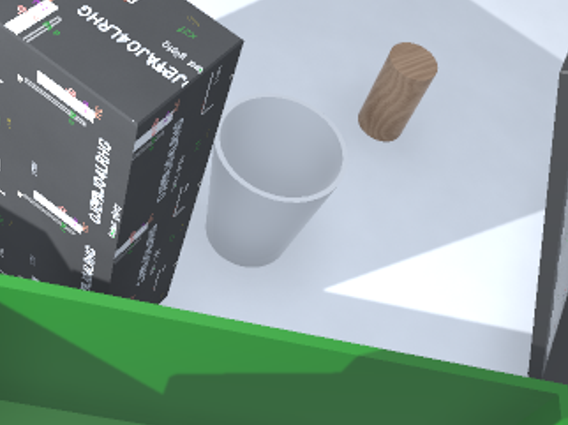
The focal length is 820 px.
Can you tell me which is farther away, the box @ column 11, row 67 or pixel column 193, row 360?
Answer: Looks like pixel column 193, row 360.
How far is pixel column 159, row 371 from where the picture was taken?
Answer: Somewhere near 361mm.
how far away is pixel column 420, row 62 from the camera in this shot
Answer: Looks like 532mm.
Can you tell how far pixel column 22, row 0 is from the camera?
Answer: Somewhere near 284mm.
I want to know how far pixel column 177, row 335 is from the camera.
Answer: I'd estimate 332mm.
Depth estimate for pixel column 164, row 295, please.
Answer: 455mm from the camera.
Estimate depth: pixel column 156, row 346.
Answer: Around 341mm.
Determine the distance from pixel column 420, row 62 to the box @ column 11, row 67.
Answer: I get 310mm.
